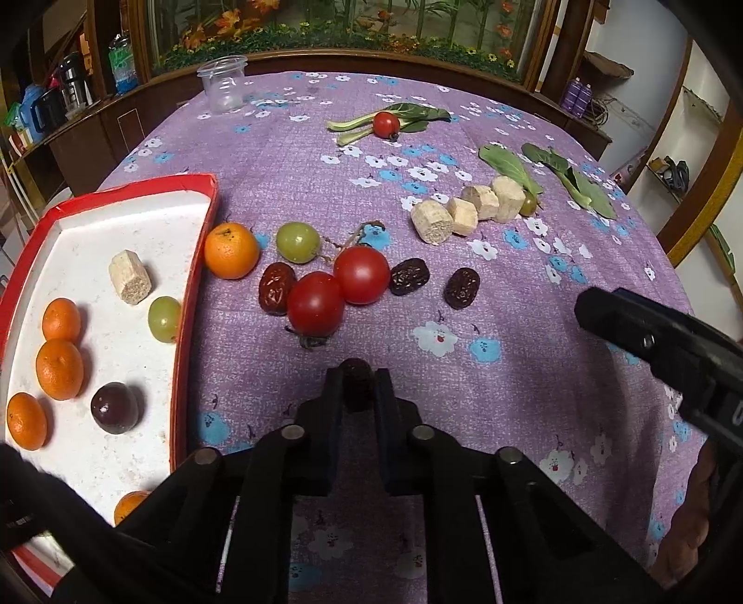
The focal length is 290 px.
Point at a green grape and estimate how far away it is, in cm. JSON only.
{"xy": [297, 242], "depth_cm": 16.6}
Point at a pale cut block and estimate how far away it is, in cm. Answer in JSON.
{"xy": [432, 221], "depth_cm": 18.4}
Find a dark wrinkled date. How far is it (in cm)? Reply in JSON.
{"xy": [411, 273], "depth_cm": 16.3}
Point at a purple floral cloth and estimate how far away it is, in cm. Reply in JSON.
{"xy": [506, 370], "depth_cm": 15.1}
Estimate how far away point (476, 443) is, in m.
0.13
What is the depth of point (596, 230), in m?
0.25
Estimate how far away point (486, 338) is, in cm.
16.2
